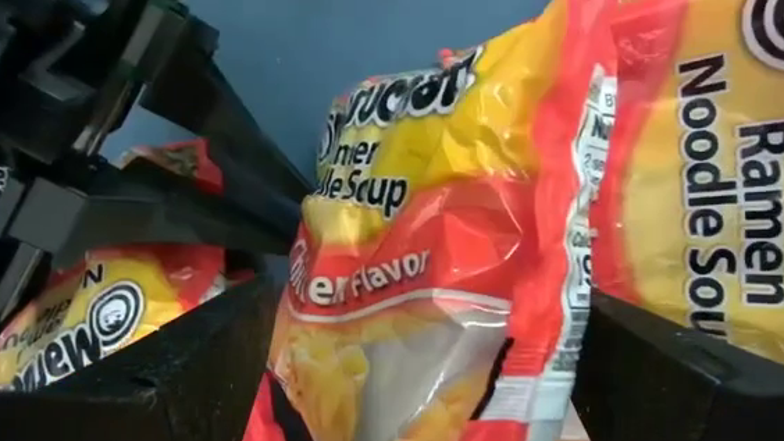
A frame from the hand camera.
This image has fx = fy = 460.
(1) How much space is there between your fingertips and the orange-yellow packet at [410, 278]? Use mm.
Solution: It's 12 millimetres.
